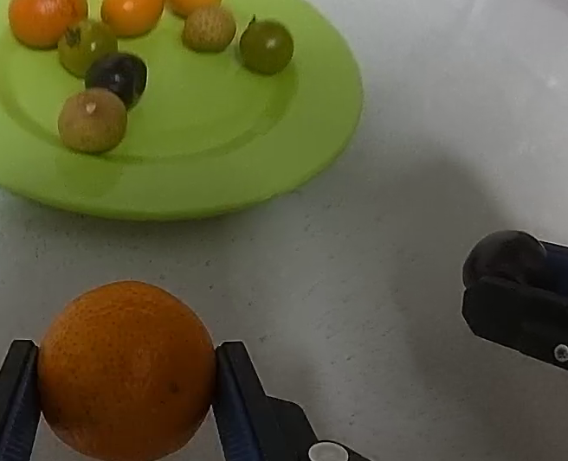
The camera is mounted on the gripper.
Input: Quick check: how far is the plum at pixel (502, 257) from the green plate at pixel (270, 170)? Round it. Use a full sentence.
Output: The actual distance between the plum at pixel (502, 257) and the green plate at pixel (270, 170) is close to 10 cm.
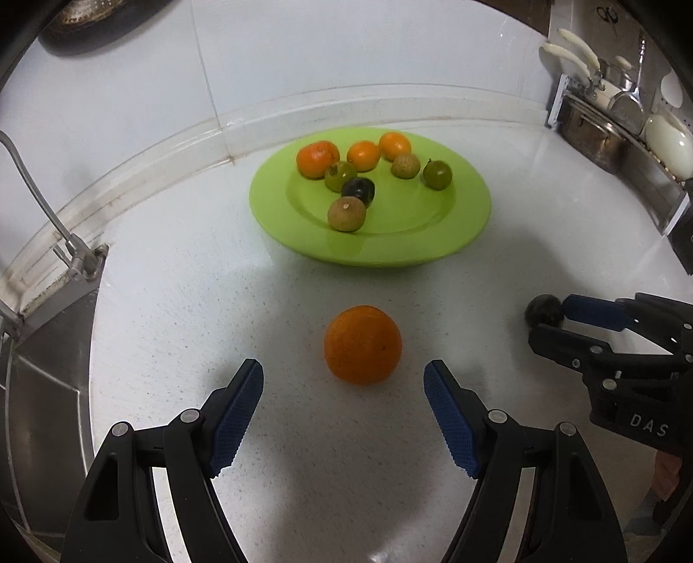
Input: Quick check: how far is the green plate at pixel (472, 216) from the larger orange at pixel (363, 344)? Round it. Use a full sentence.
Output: The actual distance between the green plate at pixel (472, 216) and the larger orange at pixel (363, 344) is close to 14 cm.
